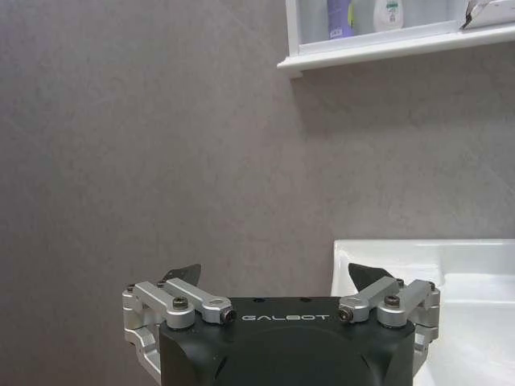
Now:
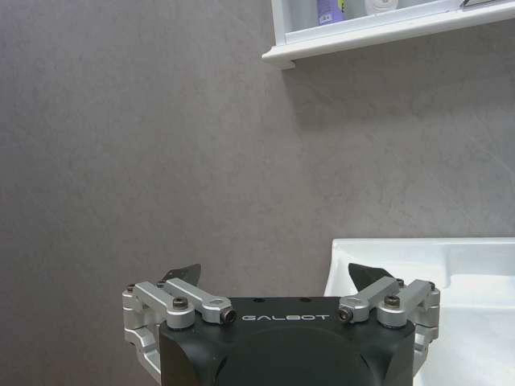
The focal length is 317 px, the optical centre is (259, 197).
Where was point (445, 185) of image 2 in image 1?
[440, 190]
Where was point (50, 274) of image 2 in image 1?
[44, 275]
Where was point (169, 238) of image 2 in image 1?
[171, 239]
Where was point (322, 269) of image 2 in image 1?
[322, 269]
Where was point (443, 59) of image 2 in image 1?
[441, 74]
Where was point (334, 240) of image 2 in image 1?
[336, 241]
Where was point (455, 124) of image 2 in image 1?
[450, 134]
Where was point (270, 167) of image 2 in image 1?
[276, 171]
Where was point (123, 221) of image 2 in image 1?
[125, 221]
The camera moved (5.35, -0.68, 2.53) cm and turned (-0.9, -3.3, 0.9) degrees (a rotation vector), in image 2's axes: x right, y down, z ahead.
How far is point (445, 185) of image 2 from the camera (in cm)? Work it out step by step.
Same point in image 1: (440, 190)
Lens distortion: small
Without the rotation = (440, 190) rotated by (0.9, 3.3, -0.9) degrees = (465, 182)
Parallax in x = 465 - 445 = 20 px
Pixels from centre = 465 - 259 = 206 px
Depth = (focal length * move right - pixels from centre * move ahead) / parallax = (317 * 5.35 - 206 * 2.53) / 20 = (1695.95 - 521.18) / 20 = 1174.77 / 20 = 58.7 cm
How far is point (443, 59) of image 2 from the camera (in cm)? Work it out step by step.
Same point in image 1: (441, 74)
Lens distortion: small
Without the rotation = (441, 74) rotated by (0.9, 3.3, -0.9) degrees = (465, 61)
Parallax in x = 465 - 443 = 22 px
Pixels from centre = 465 - 259 = 206 px
Depth = (focal length * move right - pixels from centre * move ahead) / parallax = (317 * 5.35 - 206 * 2.53) / 22 = (1695.95 - 521.18) / 22 = 1174.77 / 22 = 53.4 cm
